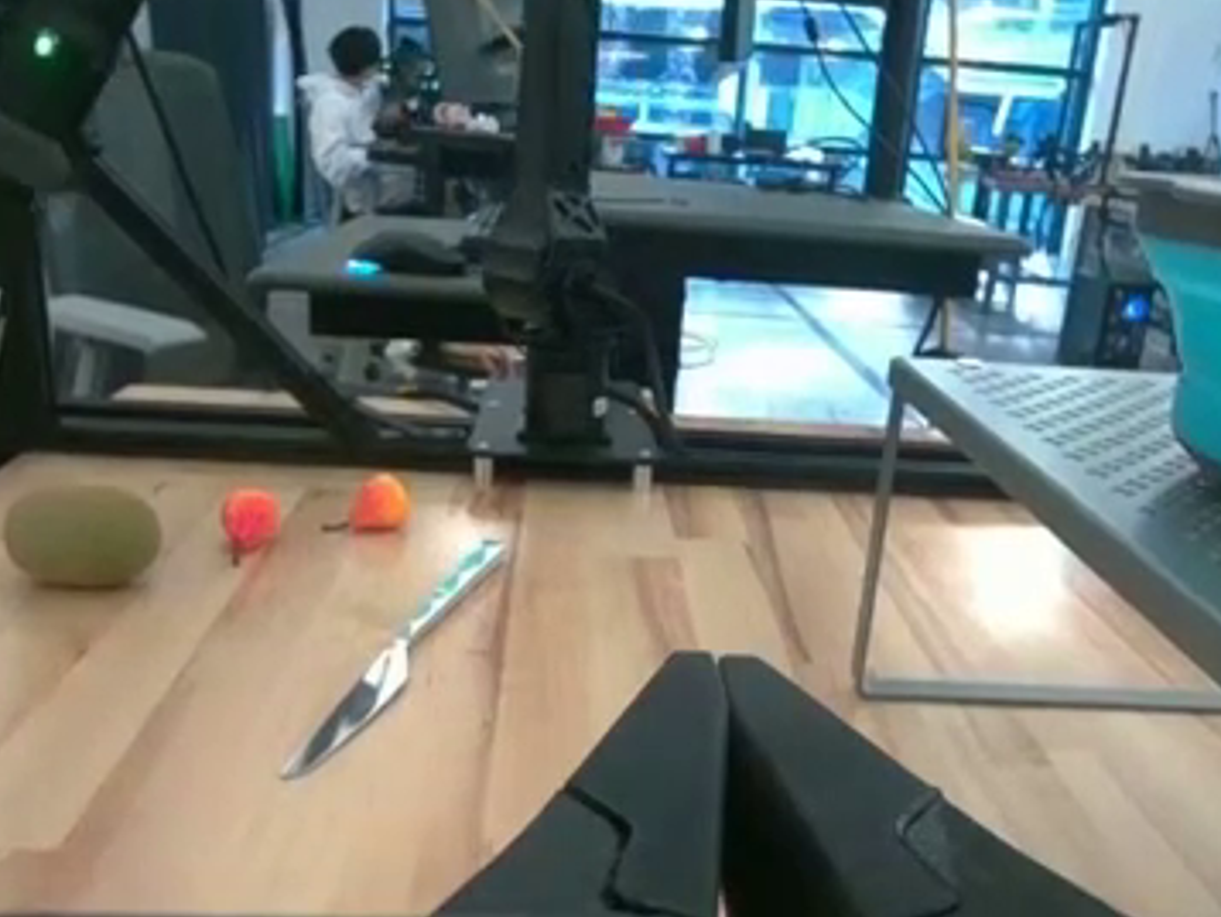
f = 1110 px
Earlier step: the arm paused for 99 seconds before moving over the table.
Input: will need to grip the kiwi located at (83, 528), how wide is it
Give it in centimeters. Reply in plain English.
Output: Probably around 5.2 cm.
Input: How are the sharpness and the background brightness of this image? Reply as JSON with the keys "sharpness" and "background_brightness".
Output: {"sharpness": "slightly blurry", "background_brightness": "bright windows"}
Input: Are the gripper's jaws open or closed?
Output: Closed, or nearly so
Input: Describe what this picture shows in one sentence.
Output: A black gripper points over a wooden table holding a knife, a brownish-green oval fruit, two small red-orange items and a grey metal rack, with a workspace and a seated person in the background.
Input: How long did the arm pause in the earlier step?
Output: The arm paused for 99 seconds.
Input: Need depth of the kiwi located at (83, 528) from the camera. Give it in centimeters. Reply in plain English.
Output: About 53.7 cm.
